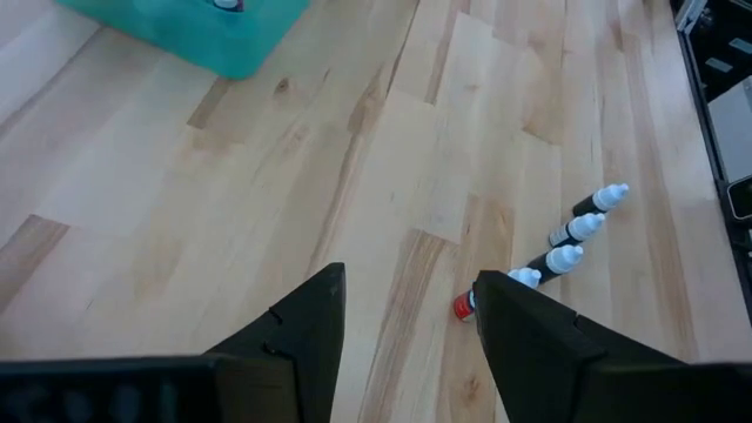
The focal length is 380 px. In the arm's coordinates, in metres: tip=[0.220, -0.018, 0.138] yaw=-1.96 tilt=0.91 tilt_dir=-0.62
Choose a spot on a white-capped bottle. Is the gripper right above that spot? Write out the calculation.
White-capped bottle: at (555, 263)
Spot straight below the gripper: (331, 360)
Offset right in the image ~ 0.147 m
Offset up in the image ~ 0.065 m
Image right, in the arm's axes = (cos(yaw), sin(yaw)) = (cos(-1.96), sin(-1.96)) = (-0.379, -0.925)
Image up, in the arm's axes = (-sin(yaw), cos(yaw)) = (0.925, -0.379)
Move = offset right * image right + offset up * image up = 0.147 * (-0.379, -0.925) + 0.065 * (0.925, -0.379) = (0.004, -0.161) m
New position = tip + move = (0.220, -0.018) + (0.004, -0.161) = (0.224, -0.179) m
Length of the move = sqrt(0.004**2 + (-0.161)**2) = 0.161 m
Lined up (within 0.02 m)? 0.161 >= 0.02, so no
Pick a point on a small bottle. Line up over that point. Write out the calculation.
Small bottle: at (583, 225)
Spot straight below the gripper: (331, 360)
Offset right in the image ~ 0.176 m
Offset up in the image ~ 0.096 m
Image right, in the arm's axes = (cos(yaw), sin(yaw)) = (cos(-1.96), sin(-1.96)) = (-0.379, -0.925)
Image up, in the arm's axes = (-sin(yaw), cos(yaw)) = (0.925, -0.379)
Move = offset right * image right + offset up * image up = 0.176 * (-0.379, -0.925) + 0.096 * (0.925, -0.379) = (0.022, -0.199) m
New position = tip + move = (0.220, -0.018) + (0.022, -0.199) = (0.242, -0.217) m
Length of the move = sqrt(0.022**2 + (-0.199)**2) = 0.200 m
Lined up already (within 0.02 m)? 0.200 >= 0.02, so no
